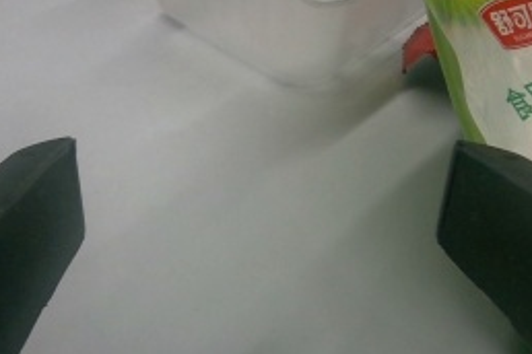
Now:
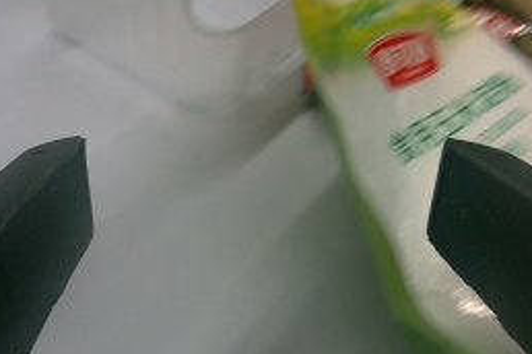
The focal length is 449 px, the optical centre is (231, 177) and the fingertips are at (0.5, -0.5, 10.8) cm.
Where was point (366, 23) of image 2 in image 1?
out of view
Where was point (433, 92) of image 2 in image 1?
out of view
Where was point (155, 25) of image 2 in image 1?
[261, 0]
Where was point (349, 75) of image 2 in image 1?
[463, 31]
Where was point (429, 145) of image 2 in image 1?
out of view
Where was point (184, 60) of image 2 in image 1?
[287, 33]
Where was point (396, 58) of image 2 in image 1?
[513, 19]
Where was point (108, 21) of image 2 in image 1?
[214, 1]
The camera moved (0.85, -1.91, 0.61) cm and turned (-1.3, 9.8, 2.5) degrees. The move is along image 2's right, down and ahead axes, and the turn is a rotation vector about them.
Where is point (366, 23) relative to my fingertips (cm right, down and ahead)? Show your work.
Match in image 1: out of view, so can't triangulate
Depth ≈ 16.2 cm
Right of the camera = (x - centre x) * depth / focal length = (366 - 231) * 16.2 / 449 = 4.9 cm
Down from the camera = (y - centre y) * depth / focal length = (23 - 177) * 16.2 / 449 = -5.6 cm
Offset = (right, down, depth) - fingertips = (4.9, -5.6, 16.2) - (0.5, -0.5, 10.8) = (4.4, -5.1, 5.4) cm
Would closing now pinch that exact spot? no
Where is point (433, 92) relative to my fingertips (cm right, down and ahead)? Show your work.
Match in image 1: out of view, so can't triangulate
Depth ≈ 15.4 cm
Right of the camera = (x - centre x) * depth / focal length = (433 - 231) * 15.4 / 449 = 6.9 cm
Down from the camera = (y - centre y) * depth / focal length = (92 - 177) * 15.4 / 449 = -2.9 cm
Offset = (right, down, depth) - fingertips = (6.9, -2.9, 15.4) - (0.5, -0.5, 10.8) = (6.4, -2.4, 4.6) cm
Would closing now pinch that exact spot? no
